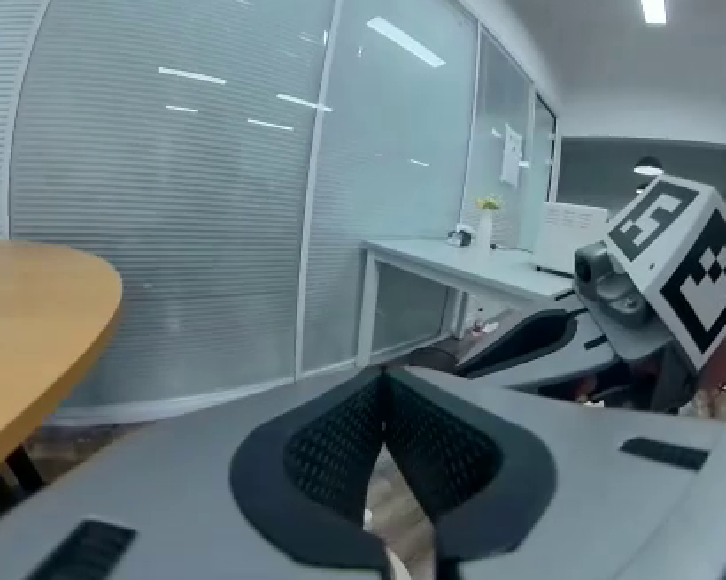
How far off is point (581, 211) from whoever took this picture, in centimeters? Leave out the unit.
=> 74.0
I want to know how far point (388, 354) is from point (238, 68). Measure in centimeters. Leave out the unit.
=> 154.5
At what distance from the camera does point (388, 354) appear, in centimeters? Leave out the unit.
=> 156.4
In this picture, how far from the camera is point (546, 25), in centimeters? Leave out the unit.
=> 161.0
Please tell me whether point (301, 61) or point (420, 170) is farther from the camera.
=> point (420, 170)
